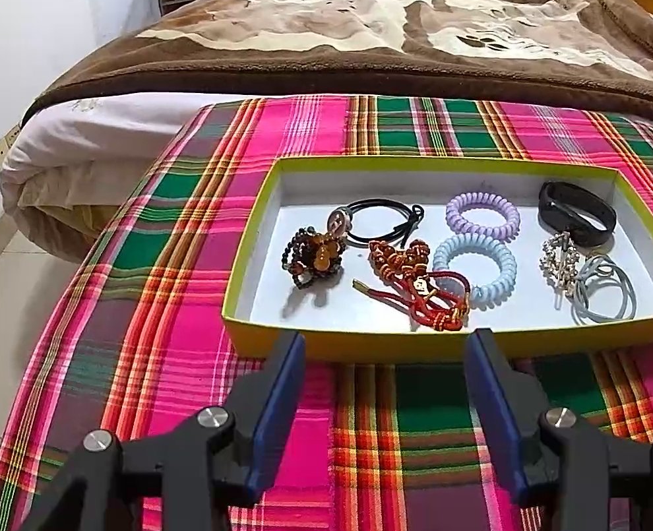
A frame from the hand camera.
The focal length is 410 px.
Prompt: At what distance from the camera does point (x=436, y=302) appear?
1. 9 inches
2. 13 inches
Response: 1. 9 inches

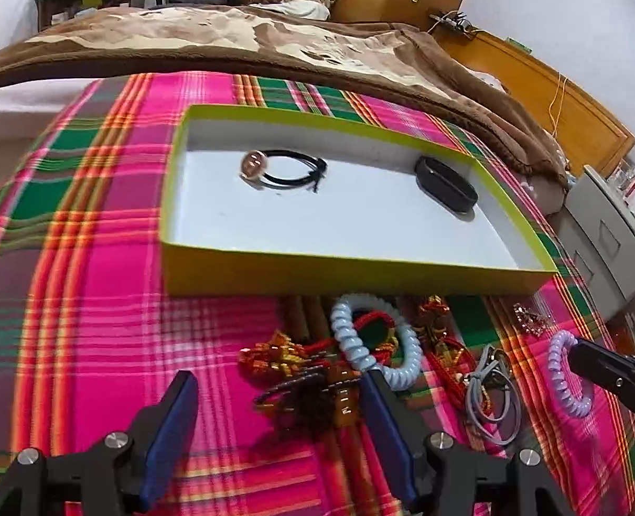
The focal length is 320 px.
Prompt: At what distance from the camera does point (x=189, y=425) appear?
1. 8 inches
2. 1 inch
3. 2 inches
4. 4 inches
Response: 4. 4 inches

